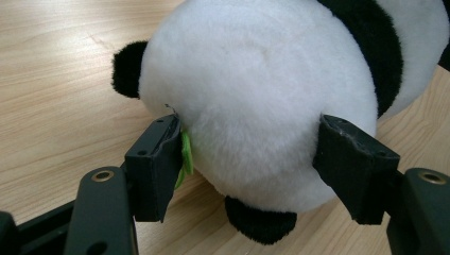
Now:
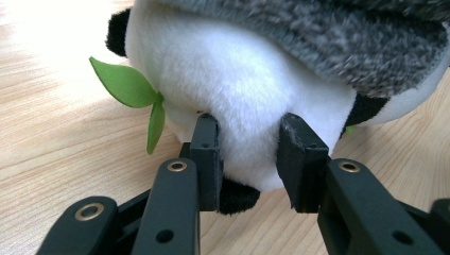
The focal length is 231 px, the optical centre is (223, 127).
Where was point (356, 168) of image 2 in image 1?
on the gripper
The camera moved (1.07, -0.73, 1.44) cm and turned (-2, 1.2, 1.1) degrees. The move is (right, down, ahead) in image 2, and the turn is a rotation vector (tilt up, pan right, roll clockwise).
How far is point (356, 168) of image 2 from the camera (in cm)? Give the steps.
In image 1: it moves with the camera, so can't triangulate
Depth ≈ 6.8 cm
